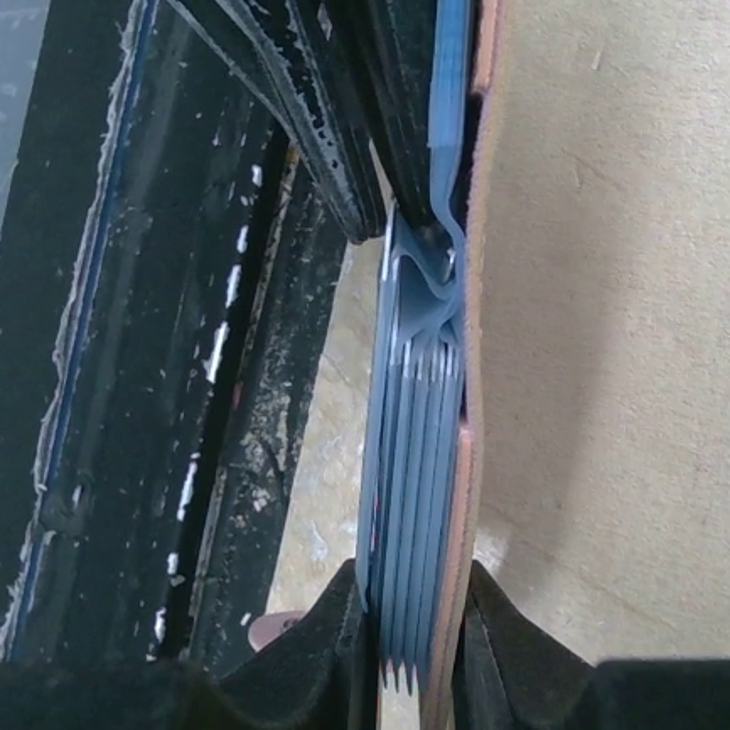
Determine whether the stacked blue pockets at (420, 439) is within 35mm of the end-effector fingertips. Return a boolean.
False
